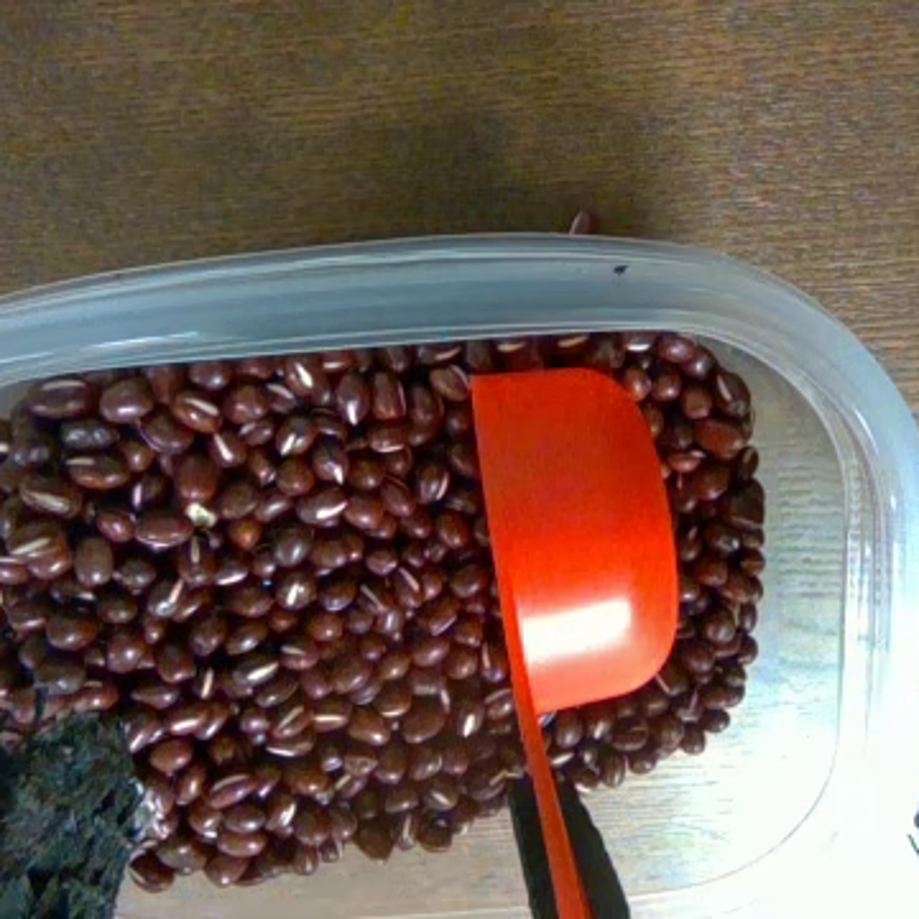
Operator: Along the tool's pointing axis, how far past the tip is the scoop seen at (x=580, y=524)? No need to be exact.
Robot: Roughly 0.04 m ahead of the tips.
